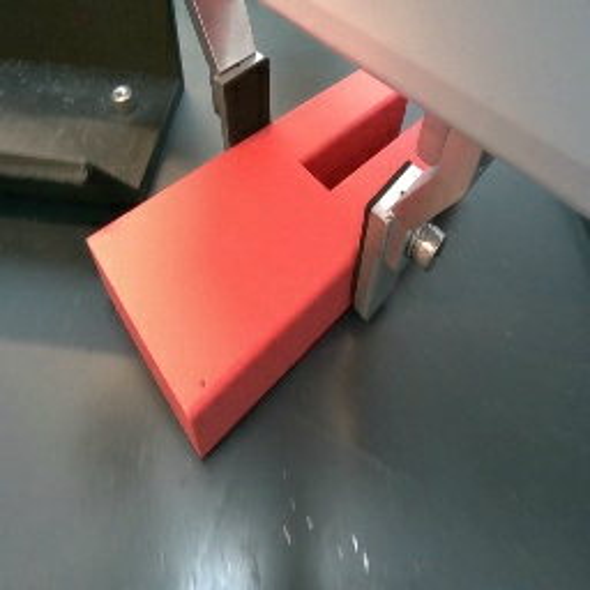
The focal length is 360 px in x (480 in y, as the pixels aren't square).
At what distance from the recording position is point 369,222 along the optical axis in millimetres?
116

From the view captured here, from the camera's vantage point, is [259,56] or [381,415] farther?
[259,56]

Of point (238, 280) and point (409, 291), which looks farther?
point (409, 291)

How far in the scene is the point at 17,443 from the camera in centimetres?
11.1

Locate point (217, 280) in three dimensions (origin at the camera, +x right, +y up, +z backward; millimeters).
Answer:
(-24, 4, -123)

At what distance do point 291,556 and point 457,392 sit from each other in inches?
2.78

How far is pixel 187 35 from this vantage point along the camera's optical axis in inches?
9.27

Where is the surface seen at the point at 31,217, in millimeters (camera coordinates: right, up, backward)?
(-111, 25, -154)

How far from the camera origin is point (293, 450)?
0.114m

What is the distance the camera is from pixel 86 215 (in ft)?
0.512

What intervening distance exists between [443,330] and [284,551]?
0.084 m

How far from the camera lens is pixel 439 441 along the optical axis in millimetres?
118

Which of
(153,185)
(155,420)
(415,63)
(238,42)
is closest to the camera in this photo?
(415,63)

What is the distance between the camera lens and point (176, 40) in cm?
18.8

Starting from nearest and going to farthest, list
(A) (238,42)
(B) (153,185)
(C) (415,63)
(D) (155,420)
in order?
(C) (415,63) → (D) (155,420) → (A) (238,42) → (B) (153,185)

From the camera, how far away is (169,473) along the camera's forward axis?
0.109 metres

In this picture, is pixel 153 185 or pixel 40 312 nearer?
pixel 40 312

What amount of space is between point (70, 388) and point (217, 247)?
61 mm

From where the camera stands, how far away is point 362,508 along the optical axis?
10.7cm

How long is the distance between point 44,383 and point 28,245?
0.053m

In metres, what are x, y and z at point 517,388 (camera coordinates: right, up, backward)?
(0.082, -0.025, -0.128)

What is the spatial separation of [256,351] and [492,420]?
0.270 feet

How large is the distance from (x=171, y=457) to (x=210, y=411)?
19 mm
